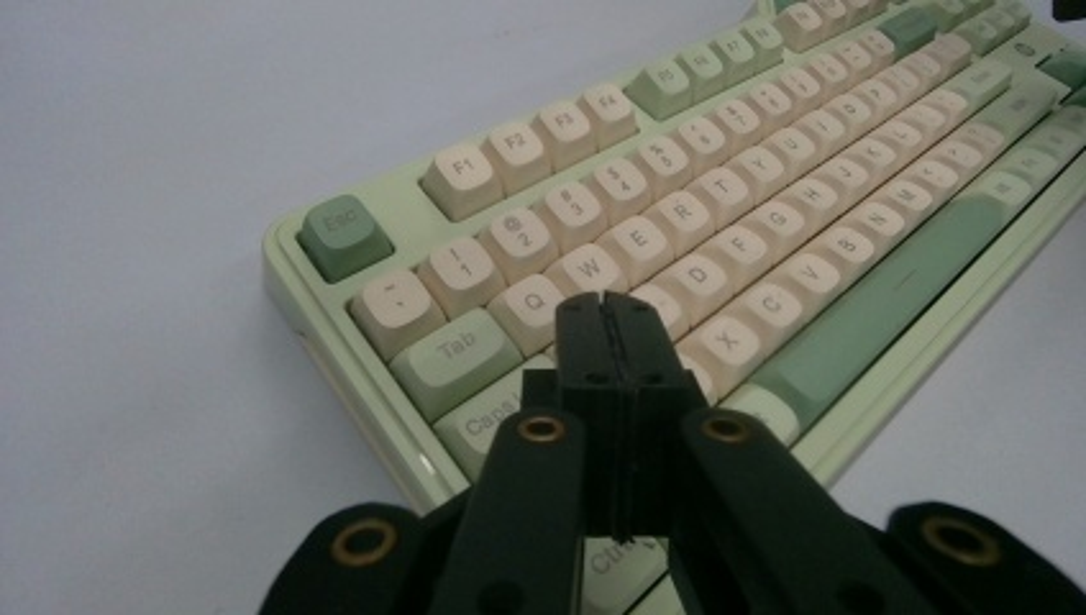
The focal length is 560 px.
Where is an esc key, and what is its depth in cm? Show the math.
Location: (341, 237)
Endpoints: (310, 259), (373, 216)
Size in the image = sqrt((373 - 310)^2 + (259 - 216)^2) = 76 px
Actual size ≈ 2.0 cm
Distance from the camera = focal length * actual size / size in the image = 560 * 2.0 / 76 = 14.7 cm
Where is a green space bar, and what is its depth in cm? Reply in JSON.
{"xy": [884, 301], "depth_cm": 15.5}
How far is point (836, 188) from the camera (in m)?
0.183
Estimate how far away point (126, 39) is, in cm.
24.4
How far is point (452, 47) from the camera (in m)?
0.262
